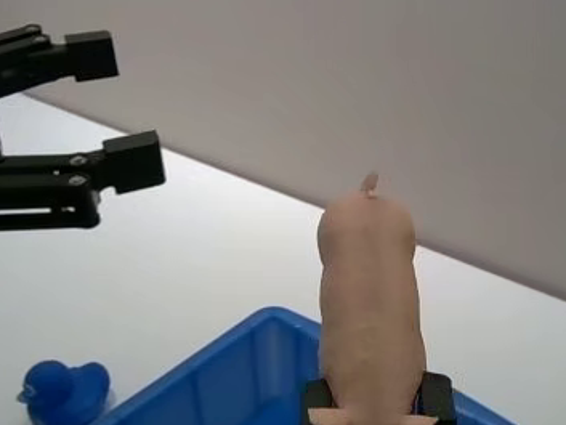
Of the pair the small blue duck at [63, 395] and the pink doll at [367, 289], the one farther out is the small blue duck.
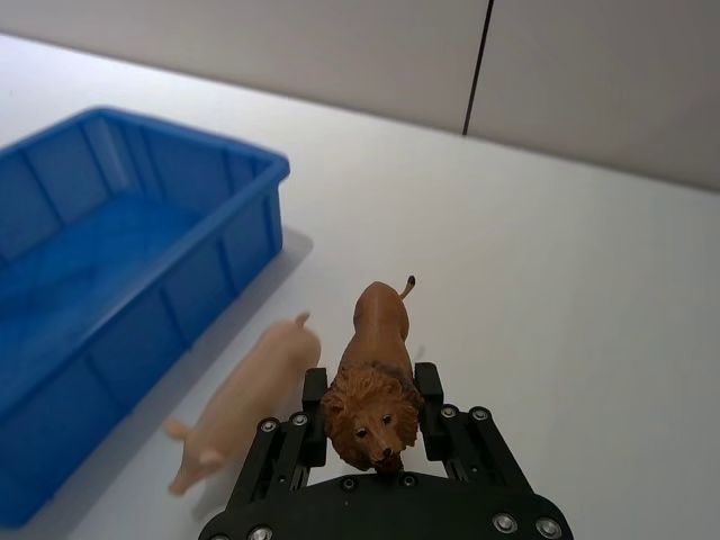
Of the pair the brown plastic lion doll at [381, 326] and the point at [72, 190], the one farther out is the point at [72, 190].
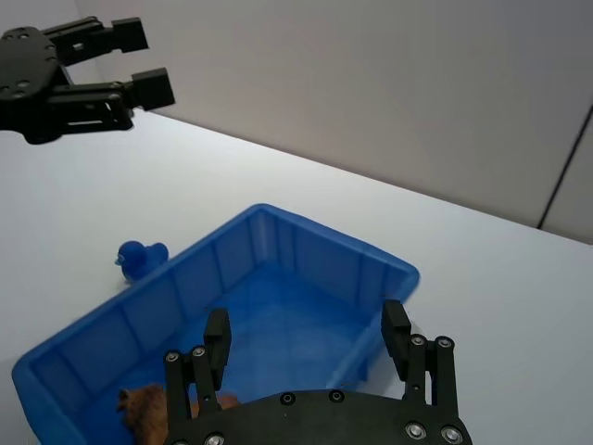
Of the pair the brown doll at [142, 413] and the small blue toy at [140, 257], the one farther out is the small blue toy.
